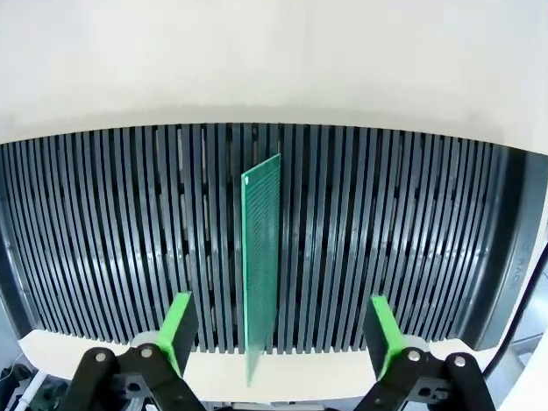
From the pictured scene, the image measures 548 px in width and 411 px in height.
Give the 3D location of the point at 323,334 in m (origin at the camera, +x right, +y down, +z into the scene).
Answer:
(0.040, 0.102, 0.231)

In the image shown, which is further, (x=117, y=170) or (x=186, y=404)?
(x=117, y=170)

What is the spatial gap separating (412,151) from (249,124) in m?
0.109

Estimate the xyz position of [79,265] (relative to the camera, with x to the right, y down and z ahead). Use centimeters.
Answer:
(-15.3, 4.6, 20.9)

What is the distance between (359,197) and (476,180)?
9.5cm

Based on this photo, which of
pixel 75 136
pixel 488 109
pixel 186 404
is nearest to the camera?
pixel 186 404

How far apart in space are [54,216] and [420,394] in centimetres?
25.1

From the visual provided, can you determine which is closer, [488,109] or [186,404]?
[186,404]

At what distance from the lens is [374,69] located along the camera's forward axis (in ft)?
0.647

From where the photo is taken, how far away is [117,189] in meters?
0.199

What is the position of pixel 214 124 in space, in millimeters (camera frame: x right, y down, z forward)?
(-37, -50, 186)

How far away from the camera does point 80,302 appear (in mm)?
219

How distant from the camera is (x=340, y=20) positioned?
0.613ft

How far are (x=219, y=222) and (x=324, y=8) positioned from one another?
0.165 m

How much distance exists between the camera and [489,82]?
0.199 metres

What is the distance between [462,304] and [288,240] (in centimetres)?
16.7

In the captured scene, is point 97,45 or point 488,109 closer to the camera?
point 97,45

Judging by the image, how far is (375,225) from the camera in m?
0.207

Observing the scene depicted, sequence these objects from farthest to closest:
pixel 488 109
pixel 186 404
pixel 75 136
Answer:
1. pixel 488 109
2. pixel 75 136
3. pixel 186 404

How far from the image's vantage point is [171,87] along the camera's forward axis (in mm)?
197

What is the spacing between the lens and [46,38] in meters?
0.177

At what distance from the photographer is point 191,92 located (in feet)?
0.652

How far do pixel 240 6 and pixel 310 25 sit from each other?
0.162 ft
